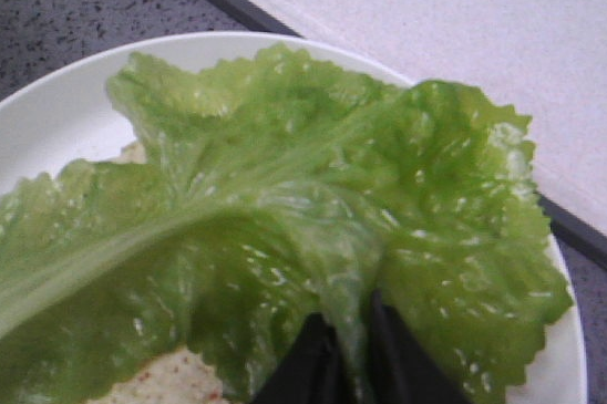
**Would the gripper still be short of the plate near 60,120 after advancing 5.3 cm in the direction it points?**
yes

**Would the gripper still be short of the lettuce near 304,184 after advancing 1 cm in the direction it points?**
yes

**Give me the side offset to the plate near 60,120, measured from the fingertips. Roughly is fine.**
9 cm left

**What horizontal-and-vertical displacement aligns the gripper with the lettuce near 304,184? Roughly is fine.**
1 cm left and 3 cm up

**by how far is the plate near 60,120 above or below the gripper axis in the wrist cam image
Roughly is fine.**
4 cm up

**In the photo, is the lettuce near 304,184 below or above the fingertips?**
above

